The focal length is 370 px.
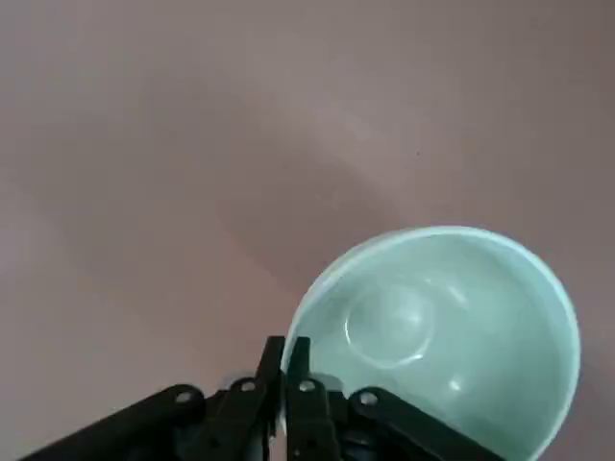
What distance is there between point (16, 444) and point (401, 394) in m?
0.536

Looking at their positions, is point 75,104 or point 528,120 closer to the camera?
point 528,120

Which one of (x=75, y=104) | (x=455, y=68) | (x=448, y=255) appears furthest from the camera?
(x=75, y=104)

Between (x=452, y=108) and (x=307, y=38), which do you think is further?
(x=307, y=38)

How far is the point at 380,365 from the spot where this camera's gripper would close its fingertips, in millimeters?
68

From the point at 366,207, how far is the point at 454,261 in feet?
0.497

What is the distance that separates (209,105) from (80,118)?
17.5cm

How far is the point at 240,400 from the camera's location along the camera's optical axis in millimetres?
102

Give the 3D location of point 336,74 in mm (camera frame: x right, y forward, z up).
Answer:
(25, 331, 144)

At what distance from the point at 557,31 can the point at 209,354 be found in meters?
0.409

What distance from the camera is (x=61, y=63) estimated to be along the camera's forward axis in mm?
440

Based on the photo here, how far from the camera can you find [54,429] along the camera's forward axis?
0.451 meters

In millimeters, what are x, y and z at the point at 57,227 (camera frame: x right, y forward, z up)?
(-303, 445, 10)

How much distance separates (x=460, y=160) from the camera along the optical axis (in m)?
0.299

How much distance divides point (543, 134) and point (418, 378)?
0.211 meters

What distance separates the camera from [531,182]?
0.929 feet

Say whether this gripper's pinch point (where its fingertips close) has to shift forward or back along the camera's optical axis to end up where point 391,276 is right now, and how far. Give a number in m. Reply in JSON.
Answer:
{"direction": "forward", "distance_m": 0.036}

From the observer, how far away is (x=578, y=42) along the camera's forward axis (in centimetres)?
27.2

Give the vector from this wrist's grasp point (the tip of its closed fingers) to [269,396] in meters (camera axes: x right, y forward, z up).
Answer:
(-0.004, -0.042, 0.001)

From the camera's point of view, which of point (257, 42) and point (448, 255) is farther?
point (257, 42)

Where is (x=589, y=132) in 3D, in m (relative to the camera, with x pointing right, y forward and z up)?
(0.205, 0.270, 0.076)

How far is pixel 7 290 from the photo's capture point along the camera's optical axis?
0.475m

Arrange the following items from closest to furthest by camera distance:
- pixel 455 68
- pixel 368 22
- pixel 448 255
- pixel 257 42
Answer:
pixel 448 255, pixel 455 68, pixel 368 22, pixel 257 42

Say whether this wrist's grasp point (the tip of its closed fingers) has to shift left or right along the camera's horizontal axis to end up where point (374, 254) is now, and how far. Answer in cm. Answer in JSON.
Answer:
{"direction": "right", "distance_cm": 3.8}

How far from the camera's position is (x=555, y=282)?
0.152 metres

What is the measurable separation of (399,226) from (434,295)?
0.130m

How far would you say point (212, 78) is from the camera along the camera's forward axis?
37.2cm
